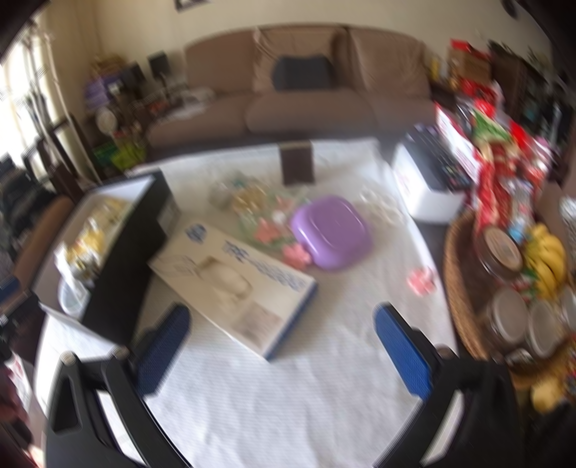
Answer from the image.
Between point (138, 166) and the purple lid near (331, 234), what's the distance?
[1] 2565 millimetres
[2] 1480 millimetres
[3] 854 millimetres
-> [2]
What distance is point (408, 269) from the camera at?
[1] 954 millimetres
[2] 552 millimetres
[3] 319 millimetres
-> [3]
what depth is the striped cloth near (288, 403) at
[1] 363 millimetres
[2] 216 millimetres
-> [2]
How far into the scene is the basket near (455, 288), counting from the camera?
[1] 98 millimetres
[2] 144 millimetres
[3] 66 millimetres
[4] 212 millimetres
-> [4]
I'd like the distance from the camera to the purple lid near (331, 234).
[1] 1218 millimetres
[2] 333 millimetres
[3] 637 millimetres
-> [2]
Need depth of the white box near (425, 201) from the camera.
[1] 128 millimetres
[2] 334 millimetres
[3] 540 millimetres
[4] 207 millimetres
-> [2]
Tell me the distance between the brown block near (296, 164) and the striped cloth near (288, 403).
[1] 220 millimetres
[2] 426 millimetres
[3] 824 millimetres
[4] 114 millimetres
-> [2]
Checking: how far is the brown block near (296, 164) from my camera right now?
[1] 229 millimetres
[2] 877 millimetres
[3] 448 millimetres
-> [3]
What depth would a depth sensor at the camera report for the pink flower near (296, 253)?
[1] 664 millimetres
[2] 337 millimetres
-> [2]
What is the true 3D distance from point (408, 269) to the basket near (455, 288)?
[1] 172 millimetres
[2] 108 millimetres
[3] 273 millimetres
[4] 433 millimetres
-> [2]
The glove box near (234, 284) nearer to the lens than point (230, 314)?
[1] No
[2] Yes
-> [1]
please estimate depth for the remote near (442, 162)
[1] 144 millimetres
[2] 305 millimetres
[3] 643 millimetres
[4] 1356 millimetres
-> [2]
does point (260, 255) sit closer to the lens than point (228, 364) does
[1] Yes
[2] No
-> [2]
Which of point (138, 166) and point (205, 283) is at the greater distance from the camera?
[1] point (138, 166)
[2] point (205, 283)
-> [1]
